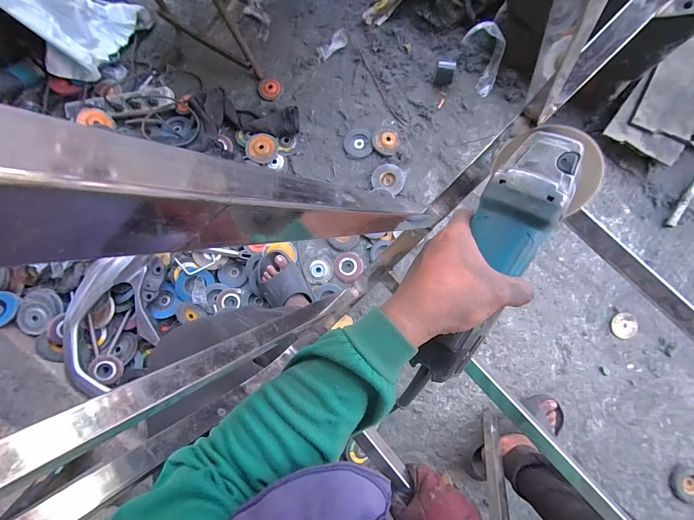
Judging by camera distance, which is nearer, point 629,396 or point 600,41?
point 600,41

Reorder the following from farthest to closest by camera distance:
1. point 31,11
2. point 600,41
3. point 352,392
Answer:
point 31,11 > point 600,41 > point 352,392

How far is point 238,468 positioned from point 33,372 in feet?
2.987

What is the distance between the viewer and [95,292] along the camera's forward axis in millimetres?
783

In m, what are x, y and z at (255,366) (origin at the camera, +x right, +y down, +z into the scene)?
(-0.131, 0.151, 0.440)

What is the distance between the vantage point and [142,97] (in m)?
0.959

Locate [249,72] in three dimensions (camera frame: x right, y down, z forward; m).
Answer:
(-0.312, -0.598, 0.988)

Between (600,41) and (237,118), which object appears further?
(237,118)

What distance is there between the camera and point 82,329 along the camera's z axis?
78.8 cm

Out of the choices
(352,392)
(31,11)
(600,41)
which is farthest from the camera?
(31,11)

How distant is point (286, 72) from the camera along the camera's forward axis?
1004 millimetres

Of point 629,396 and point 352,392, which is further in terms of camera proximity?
point 629,396

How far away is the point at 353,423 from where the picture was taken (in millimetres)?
258

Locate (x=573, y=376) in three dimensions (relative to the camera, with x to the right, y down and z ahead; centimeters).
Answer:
(63.2, 32.5, 86.4)

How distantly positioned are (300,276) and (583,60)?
70.5 centimetres

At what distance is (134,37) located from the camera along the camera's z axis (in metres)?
1.061

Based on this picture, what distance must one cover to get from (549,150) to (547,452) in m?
0.342

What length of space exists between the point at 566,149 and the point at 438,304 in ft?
0.560

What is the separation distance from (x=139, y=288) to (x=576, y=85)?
37.99 inches

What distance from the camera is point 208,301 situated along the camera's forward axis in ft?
2.906

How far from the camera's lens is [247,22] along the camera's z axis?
1.037 meters

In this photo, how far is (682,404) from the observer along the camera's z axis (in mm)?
848

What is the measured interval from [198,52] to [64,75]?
426mm
